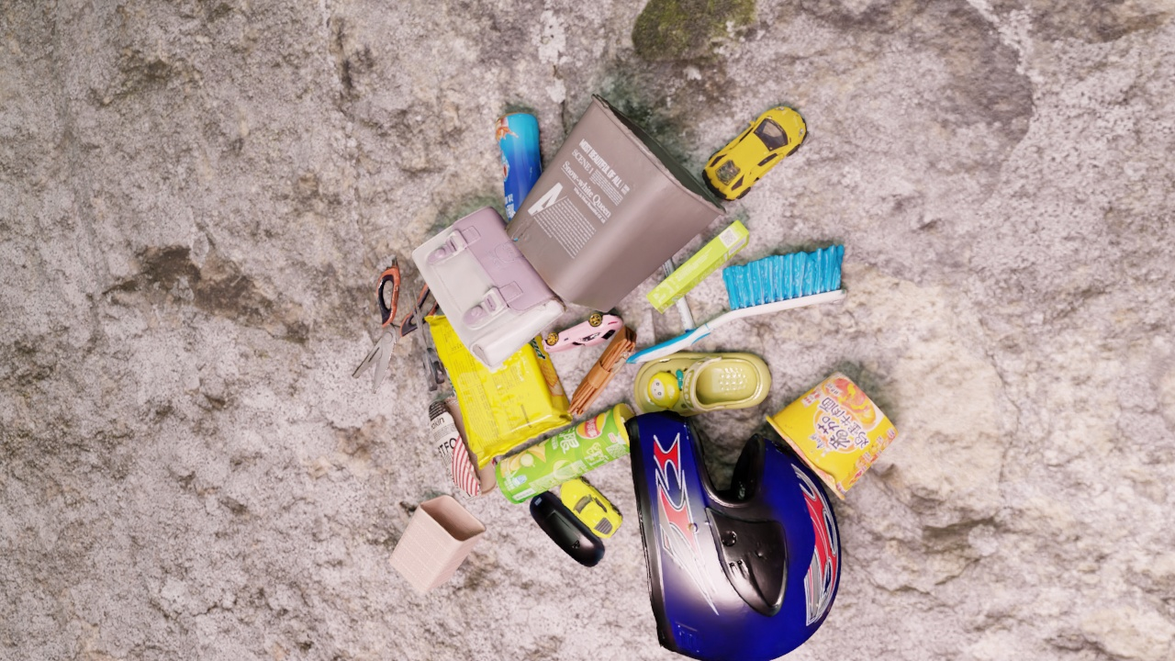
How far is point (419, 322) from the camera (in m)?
1.275
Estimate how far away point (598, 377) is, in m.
1.162
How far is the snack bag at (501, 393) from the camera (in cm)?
123.9
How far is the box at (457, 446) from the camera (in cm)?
128.6
